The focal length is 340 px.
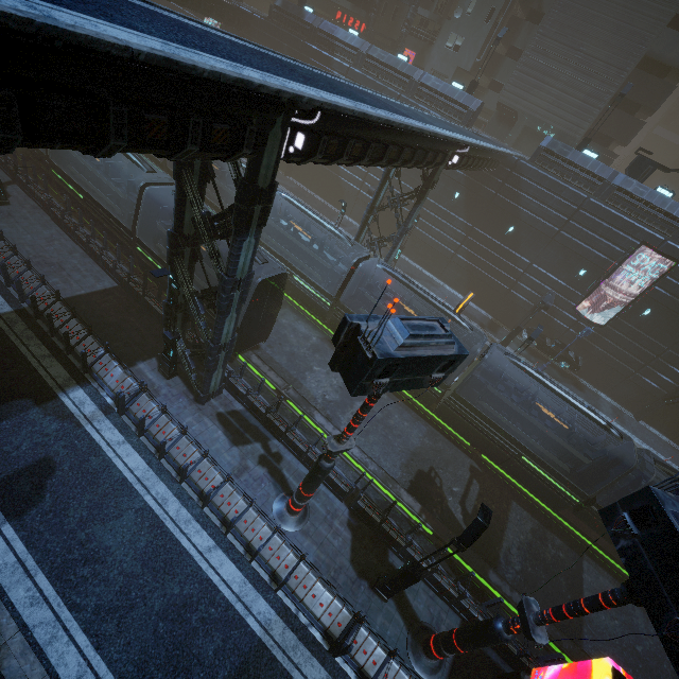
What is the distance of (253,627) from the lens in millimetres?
10047

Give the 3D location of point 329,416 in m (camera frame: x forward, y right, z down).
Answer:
(18.12, -0.54, 4.11)

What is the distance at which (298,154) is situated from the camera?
948cm

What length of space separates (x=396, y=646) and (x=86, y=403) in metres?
13.8

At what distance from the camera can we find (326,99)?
23.2ft

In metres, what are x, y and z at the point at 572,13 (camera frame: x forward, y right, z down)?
(30.31, 20.79, -29.13)

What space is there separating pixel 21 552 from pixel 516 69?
48543mm

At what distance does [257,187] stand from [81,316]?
39.2 feet

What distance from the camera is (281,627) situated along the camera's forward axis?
33.8 ft

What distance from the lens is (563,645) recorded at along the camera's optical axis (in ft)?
44.2

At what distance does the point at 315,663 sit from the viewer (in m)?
10.0

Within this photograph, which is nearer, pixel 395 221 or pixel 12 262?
pixel 12 262

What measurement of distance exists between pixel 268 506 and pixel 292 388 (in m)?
6.14

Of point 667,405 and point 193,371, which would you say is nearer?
point 193,371

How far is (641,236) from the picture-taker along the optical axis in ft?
81.9

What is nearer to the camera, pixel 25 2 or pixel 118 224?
pixel 25 2

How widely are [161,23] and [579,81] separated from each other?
40.6 m

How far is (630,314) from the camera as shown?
1069 inches

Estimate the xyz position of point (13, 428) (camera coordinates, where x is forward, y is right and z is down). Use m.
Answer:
(11.34, -10.90, 2.96)

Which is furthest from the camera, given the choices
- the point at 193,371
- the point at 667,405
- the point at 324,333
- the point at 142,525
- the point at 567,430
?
the point at 667,405

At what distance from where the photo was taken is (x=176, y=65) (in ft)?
14.3

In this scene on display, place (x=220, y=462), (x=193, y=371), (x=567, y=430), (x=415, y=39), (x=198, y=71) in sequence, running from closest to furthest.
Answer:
(x=198, y=71)
(x=220, y=462)
(x=193, y=371)
(x=567, y=430)
(x=415, y=39)

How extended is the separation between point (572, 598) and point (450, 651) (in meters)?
9.88
